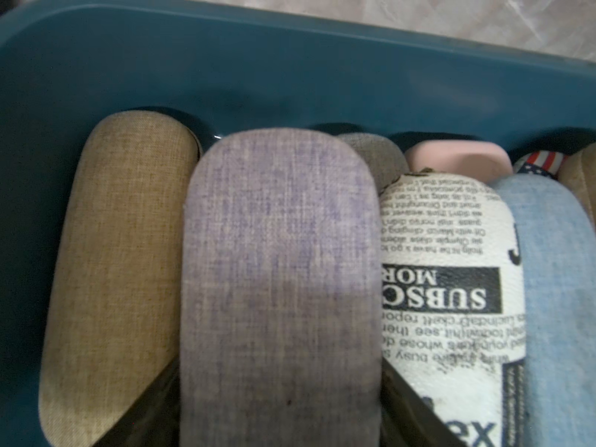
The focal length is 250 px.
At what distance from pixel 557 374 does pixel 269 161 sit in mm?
135

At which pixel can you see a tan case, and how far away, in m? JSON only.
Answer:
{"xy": [123, 250], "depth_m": 0.110}

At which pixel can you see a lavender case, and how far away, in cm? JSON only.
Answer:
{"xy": [282, 270], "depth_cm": 6.9}

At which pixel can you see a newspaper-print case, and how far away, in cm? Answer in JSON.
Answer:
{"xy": [444, 270], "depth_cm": 9.4}

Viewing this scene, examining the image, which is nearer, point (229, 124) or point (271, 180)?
point (271, 180)

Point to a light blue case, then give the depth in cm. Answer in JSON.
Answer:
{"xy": [571, 309], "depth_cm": 11.5}

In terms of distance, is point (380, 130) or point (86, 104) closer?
point (86, 104)

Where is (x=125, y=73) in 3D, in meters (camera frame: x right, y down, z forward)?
(-0.083, -0.068, 0.113)

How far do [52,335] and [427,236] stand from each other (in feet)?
0.52

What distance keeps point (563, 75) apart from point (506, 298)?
0.11 metres

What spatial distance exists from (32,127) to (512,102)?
0.794 ft

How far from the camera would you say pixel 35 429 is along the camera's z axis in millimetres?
113

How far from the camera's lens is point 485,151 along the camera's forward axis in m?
0.16

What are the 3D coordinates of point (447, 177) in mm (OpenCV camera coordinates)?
(59, -17, 105)

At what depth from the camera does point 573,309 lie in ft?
0.38

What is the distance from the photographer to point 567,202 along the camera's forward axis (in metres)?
0.13

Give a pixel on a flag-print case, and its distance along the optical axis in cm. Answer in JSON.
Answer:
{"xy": [540, 162], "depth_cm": 17.0}

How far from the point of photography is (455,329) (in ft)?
0.30

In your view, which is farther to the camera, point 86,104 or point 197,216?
point 86,104

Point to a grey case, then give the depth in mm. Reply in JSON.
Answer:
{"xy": [374, 155], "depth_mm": 140}

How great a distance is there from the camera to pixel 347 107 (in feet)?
0.47

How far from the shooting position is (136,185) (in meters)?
0.12

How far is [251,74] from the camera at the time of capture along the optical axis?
120 mm
